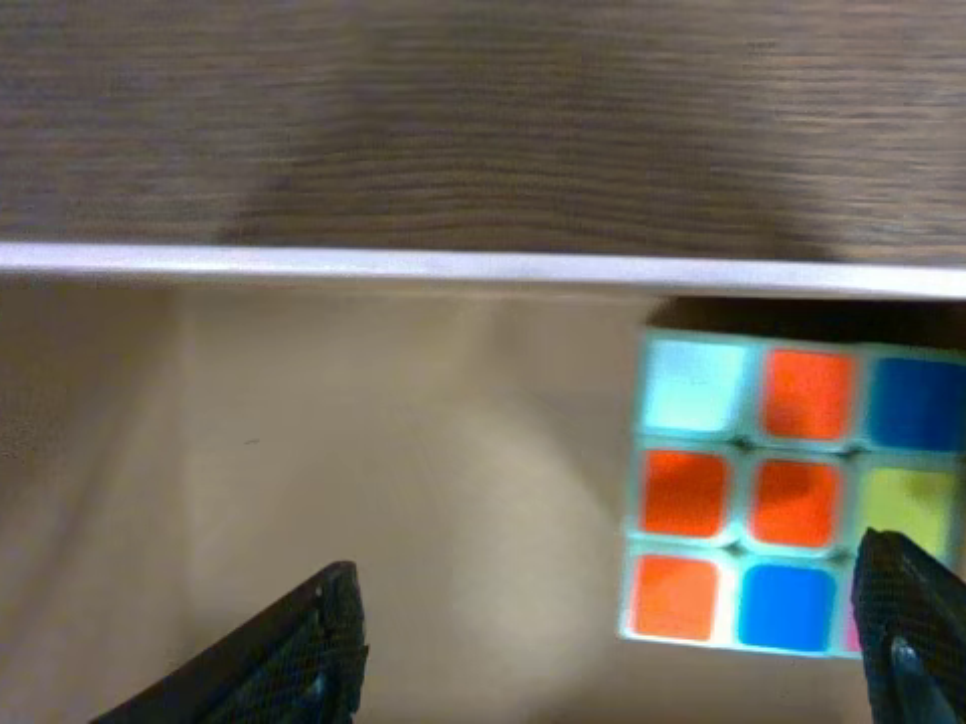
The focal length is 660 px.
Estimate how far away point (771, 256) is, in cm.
16.6
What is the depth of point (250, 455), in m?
0.181
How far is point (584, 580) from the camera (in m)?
0.177
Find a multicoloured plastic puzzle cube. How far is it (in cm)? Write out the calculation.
Pixel: (803, 435)
Opposite edges: (631, 481), (960, 511)
Size in the image = sqrt((960 - 631)^2 + (511 - 481)^2) = 330 px
Actual size: about 5.7 cm
Depth = focal length * actual size / size in the image = 660 * 5.7 / 330 = 11.4 cm
